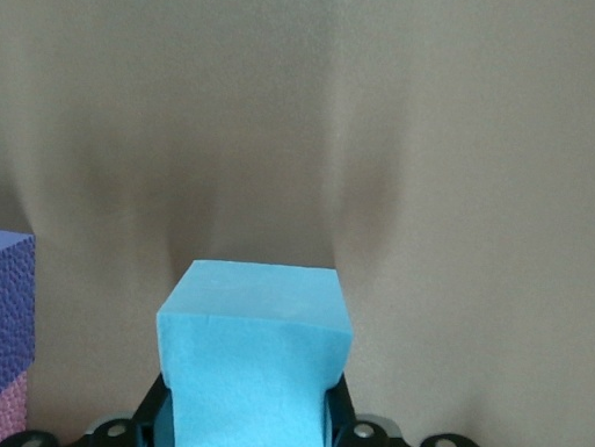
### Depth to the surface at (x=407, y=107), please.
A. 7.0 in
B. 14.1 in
A.

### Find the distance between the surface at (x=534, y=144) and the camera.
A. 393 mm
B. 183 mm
B.

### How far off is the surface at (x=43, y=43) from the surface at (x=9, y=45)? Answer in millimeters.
13 mm

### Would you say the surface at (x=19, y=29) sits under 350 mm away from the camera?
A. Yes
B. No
A.

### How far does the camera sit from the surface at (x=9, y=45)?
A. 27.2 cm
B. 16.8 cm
B.

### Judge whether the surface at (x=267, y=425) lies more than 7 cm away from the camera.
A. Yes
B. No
A.

